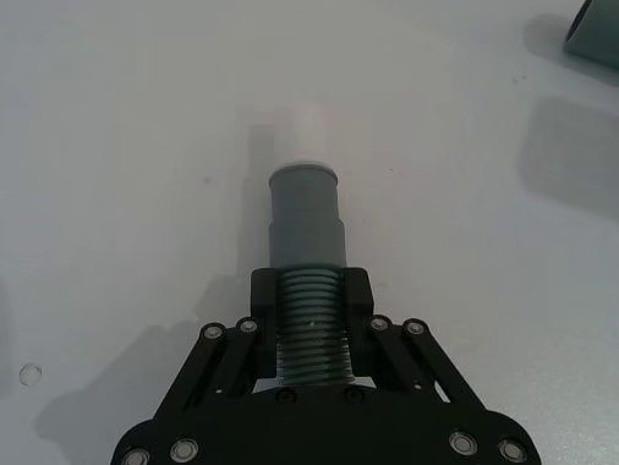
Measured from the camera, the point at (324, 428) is 10.7 cm away.
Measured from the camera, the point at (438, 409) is 11.3 cm away.
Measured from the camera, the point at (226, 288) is 18.3 cm away.
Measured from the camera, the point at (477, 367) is 18.5 cm away.
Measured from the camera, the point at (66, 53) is 20.3 cm away.
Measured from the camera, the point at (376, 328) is 15.2 cm away.
